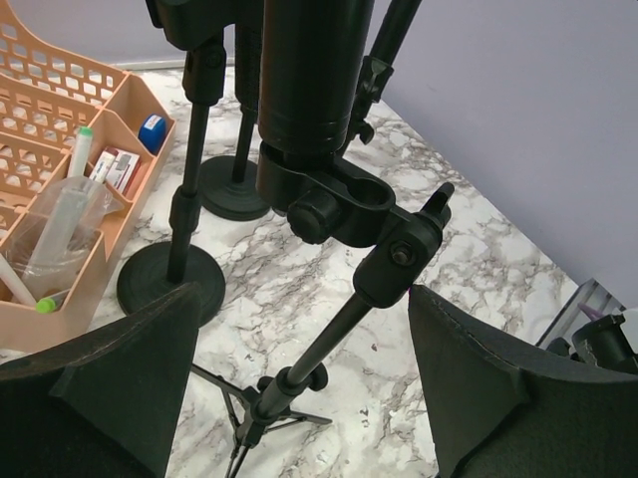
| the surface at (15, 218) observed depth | 33 centimetres |
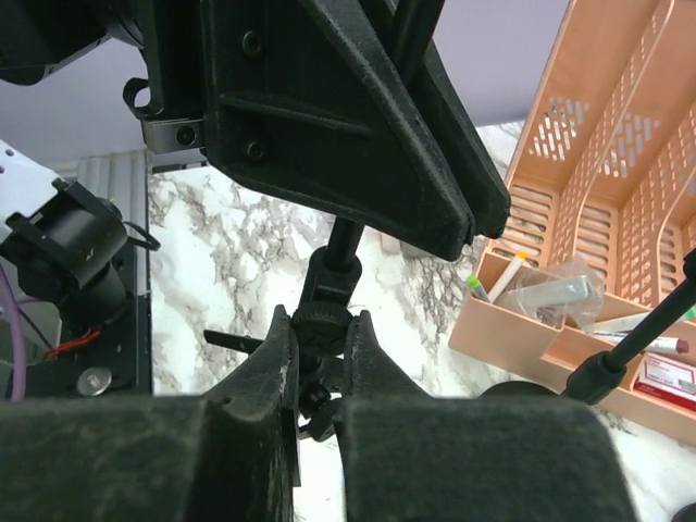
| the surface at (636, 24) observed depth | 45 centimetres |
